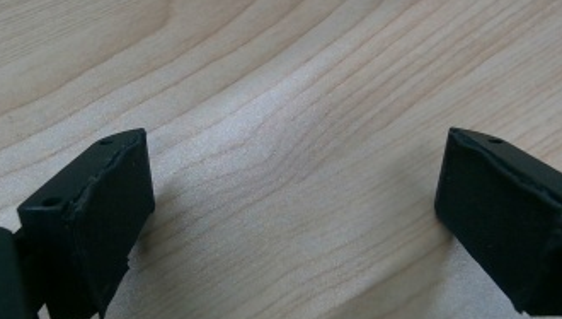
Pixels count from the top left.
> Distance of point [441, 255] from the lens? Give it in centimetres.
Roughly 10.0 centimetres
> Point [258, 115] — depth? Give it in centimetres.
Roughly 11.6 centimetres
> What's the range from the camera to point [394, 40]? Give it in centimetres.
Roughly 13.0 centimetres
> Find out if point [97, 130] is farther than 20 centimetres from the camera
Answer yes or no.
No
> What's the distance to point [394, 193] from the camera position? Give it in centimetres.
Roughly 10.7 centimetres
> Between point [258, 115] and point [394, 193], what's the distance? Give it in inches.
Roughly 1.9 inches
